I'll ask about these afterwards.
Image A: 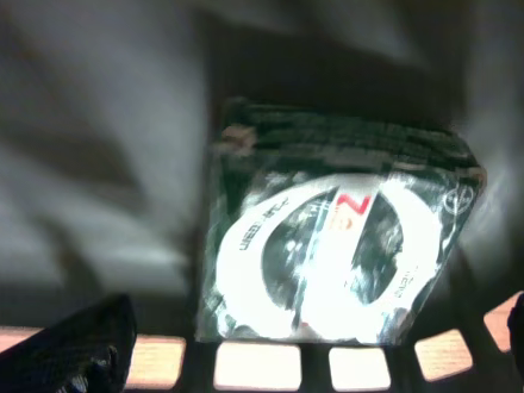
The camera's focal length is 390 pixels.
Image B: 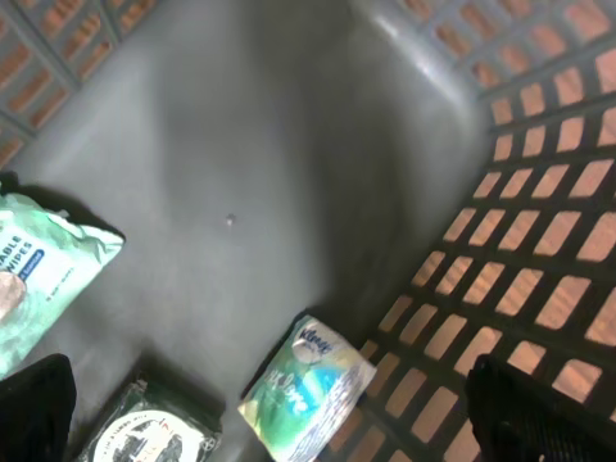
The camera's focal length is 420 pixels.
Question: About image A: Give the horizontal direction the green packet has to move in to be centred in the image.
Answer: Left.

